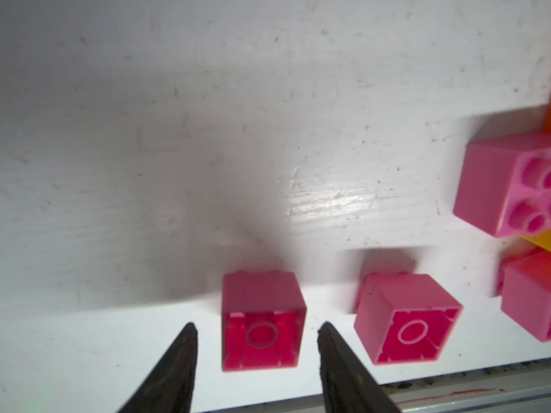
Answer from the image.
[request] Pick the nearer of the surface at <111, 146> and the surface at <299, 233>. Reply in plain English.
[reply] When the surface at <111, 146> and the surface at <299, 233> are compared by distance to the camera, the closer is the surface at <111, 146>.
[request] From where this photo was taken, how far away is the surface at <202, 178>? Reply in plain English.
[reply] Relative to the camera, the surface at <202, 178> sits at a depth of 87 mm.
[request] Compute the depth of the surface at <132, 143> in camera coordinates. Reply in plain English.
[reply] The picture puts the surface at <132, 143> at a depth of 77 mm.
[request] How far is the surface at <187, 359> from where the picture was taken? Reply in plain English.
[reply] The distance between the lens and the surface at <187, 359> is 81 mm.
[request] How far does the surface at <74, 208> lie from the point of view of this shot? Reply in plain English.
[reply] The surface at <74, 208> sits 82 mm from the camera.
[request] What's the camera depth reading for the surface at <306, 18>? Reply in plain English.
[reply] The surface at <306, 18> sits 73 mm from the camera.
